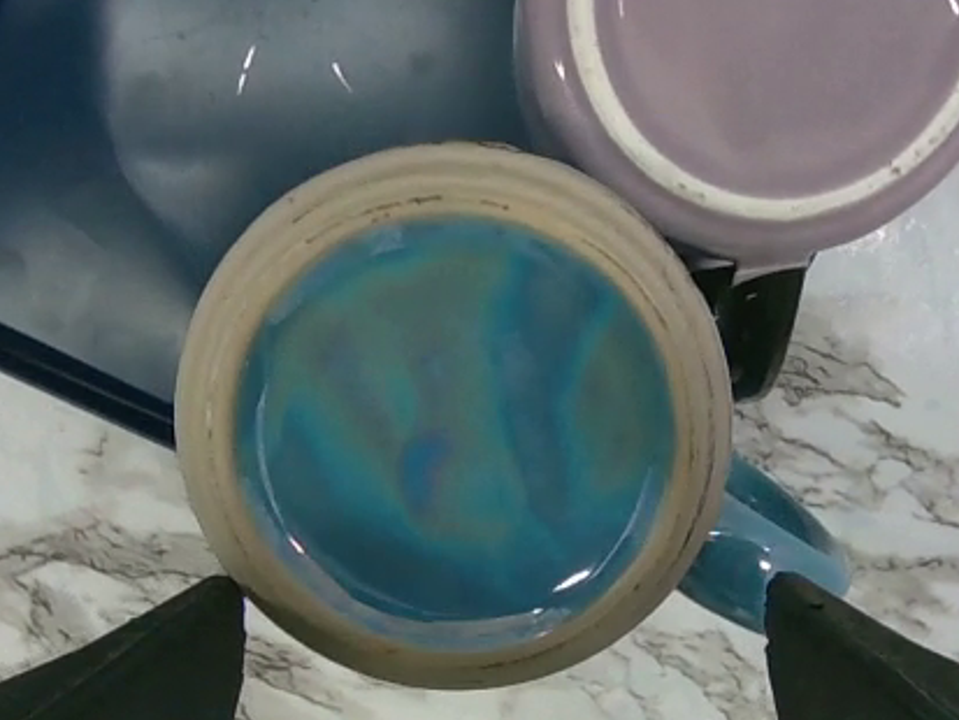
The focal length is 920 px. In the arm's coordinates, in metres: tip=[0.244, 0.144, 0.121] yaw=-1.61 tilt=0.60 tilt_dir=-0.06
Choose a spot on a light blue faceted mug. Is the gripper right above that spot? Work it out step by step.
Light blue faceted mug: at (453, 407)
Going straight down, the gripper lands at: (503, 592)
Gap right in the image ≈ -0.007 m
Gap up in the image ≈ 0.033 m
Image right, in the arm's axes = (cos(yaw), sin(yaw)) = (cos(-1.61), sin(-1.61)) = (-0.039, -0.999)
Image up, in the arm's axes = (-sin(yaw), cos(yaw)) = (0.999, -0.039)
Move = gap right × image right + gap up × image up = -0.007 × (-0.039, -0.999) + 0.033 × (0.999, -0.039) = (0.033, 0.006) m
New position = tip + move = (0.244, 0.144) + (0.033, 0.006) = (0.277, 0.150) m
Distance to move = √(0.033² + 0.006²) = 0.034 m
Lined up (within 0.02 m)? 0.034 ≥ 0.02, so no
